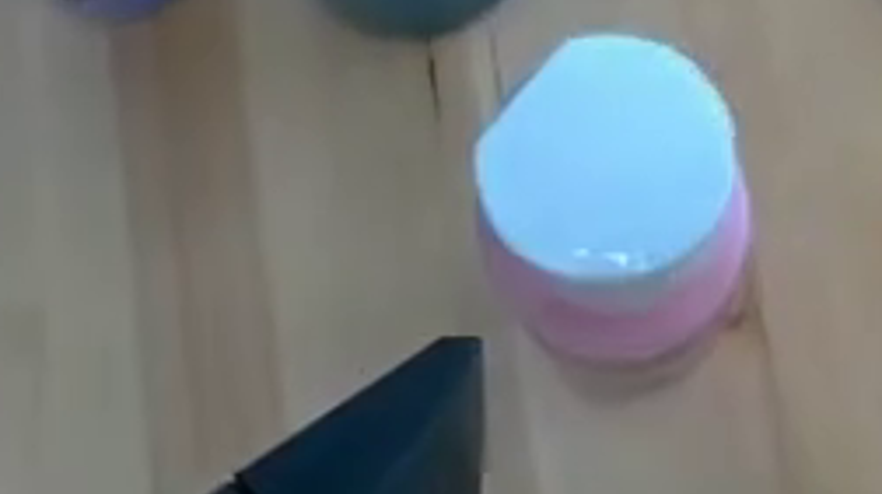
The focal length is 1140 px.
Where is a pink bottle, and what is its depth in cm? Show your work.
Location: (610, 187)
Opposite edges: (479, 223), (744, 175)
Apparent span = √((744 − 479)² + (223 − 175)²) = 269 px
True span ≈ 2.7 cm
Depth = focal length × true span ÷ apparent span = 1140 × 2.7 ÷ 269 = 11.4 cm
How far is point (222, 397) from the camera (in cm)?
21.0
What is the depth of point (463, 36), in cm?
22.7
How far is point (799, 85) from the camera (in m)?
0.22
